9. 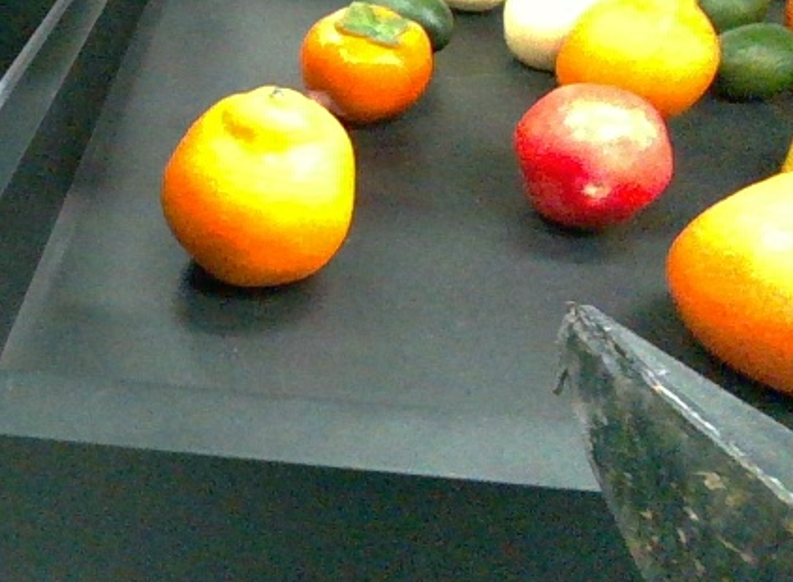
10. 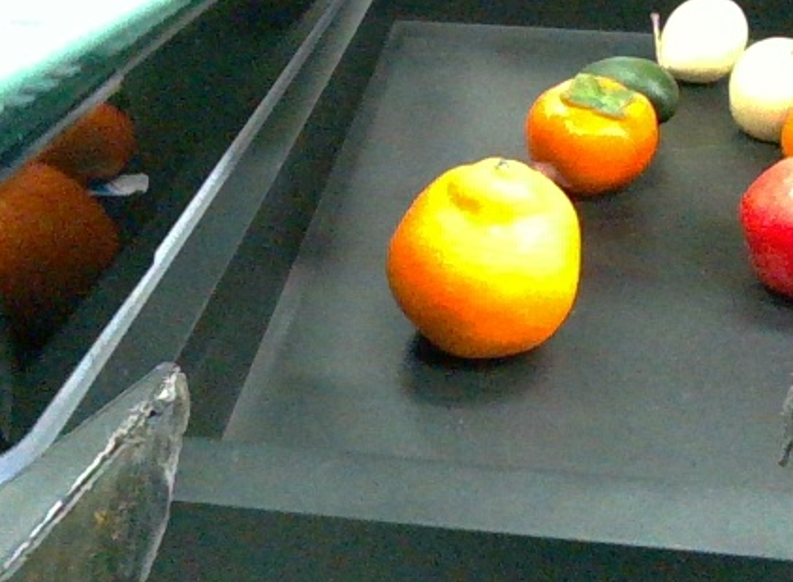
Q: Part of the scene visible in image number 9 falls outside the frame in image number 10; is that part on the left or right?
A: right
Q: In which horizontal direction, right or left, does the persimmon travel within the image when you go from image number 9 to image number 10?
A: right
